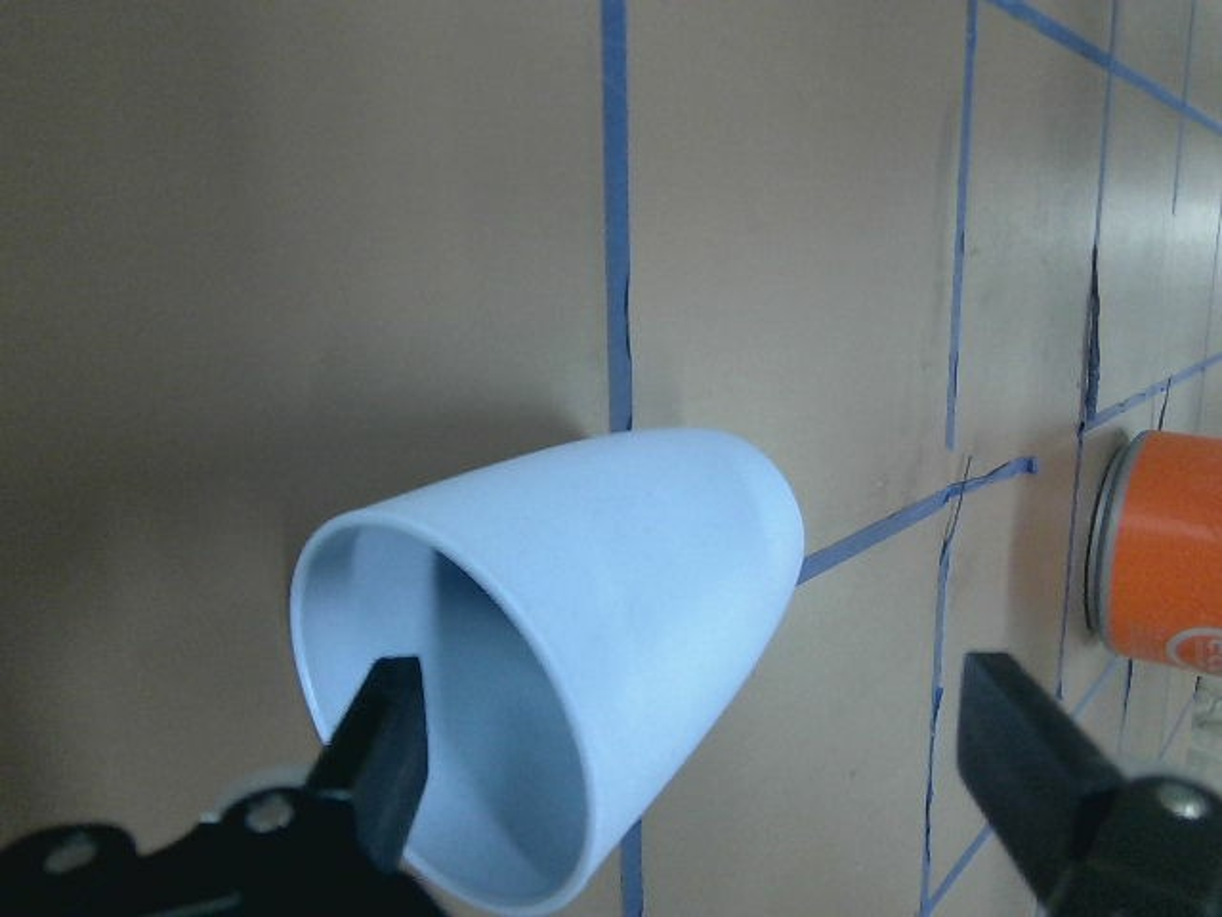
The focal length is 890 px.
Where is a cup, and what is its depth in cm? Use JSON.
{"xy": [587, 593], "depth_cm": 16.1}
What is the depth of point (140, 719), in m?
0.170
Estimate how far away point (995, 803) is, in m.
0.130
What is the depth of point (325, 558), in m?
0.182
